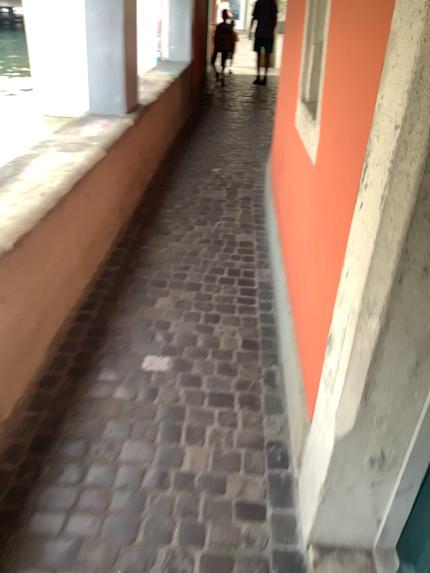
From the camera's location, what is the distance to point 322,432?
4.28ft

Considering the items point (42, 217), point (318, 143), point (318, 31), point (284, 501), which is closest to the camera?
point (284, 501)

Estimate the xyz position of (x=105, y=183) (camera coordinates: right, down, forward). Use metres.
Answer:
(-0.64, -0.57, 2.81)

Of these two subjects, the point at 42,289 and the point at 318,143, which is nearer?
the point at 318,143

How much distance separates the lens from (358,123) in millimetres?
1126

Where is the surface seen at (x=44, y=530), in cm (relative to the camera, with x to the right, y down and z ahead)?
(-50, 74, 142)

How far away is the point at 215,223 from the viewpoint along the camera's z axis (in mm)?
3396

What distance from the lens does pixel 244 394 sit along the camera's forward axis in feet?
6.41

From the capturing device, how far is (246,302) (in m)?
2.53

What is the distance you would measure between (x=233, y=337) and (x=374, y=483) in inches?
43.2

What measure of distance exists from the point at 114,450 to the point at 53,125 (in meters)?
2.25

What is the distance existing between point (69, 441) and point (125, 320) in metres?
0.76

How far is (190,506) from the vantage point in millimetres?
1506

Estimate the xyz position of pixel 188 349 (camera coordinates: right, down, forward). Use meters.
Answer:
(-0.12, 0.31, 2.18)

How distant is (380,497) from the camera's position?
1268mm

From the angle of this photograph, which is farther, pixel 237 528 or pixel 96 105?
pixel 96 105

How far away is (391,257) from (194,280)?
6.01 feet

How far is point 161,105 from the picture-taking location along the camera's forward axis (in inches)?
181

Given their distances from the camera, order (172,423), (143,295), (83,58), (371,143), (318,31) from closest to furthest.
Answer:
(371,143) → (172,423) → (318,31) → (143,295) → (83,58)

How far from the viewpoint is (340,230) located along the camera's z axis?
1.28 meters

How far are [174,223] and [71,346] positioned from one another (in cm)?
144

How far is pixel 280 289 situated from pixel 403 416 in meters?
1.22

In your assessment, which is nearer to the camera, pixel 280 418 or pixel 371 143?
pixel 371 143
